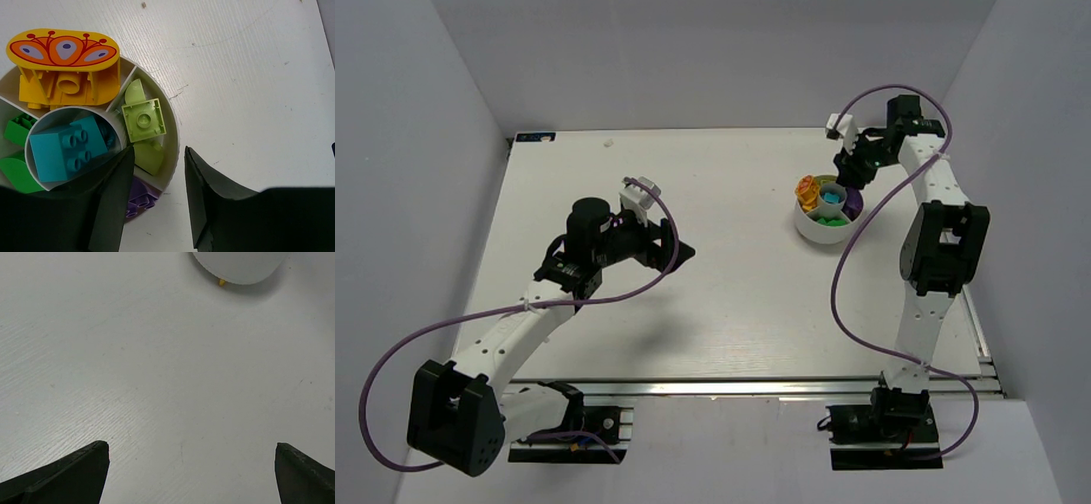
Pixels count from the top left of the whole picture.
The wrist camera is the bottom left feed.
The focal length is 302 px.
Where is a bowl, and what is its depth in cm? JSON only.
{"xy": [237, 262], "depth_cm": 40.1}
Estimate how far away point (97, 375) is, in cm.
34.3
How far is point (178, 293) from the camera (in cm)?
41.4
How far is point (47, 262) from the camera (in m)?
0.37
